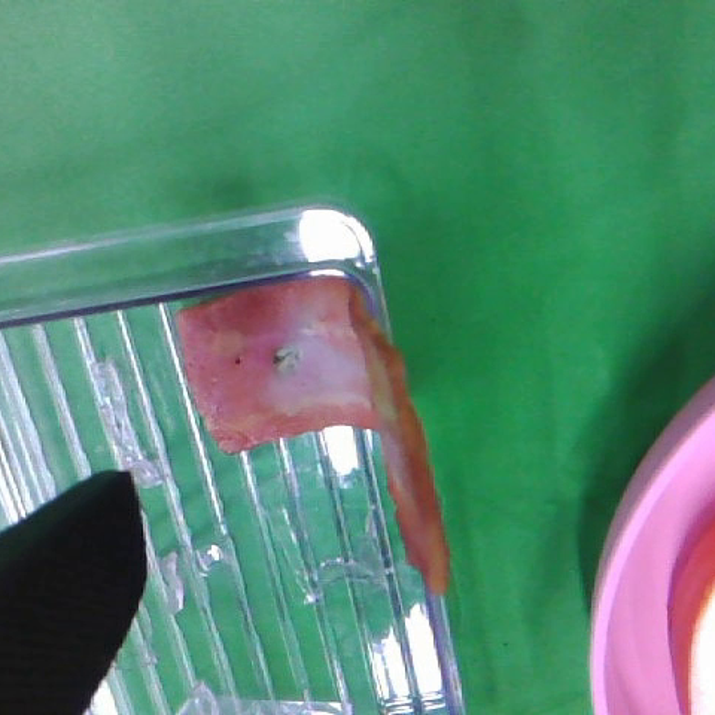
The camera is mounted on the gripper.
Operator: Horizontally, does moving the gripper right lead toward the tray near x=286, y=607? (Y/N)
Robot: N
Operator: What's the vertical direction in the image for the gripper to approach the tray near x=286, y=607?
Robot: down
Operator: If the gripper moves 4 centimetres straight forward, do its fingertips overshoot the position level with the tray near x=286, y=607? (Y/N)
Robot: N
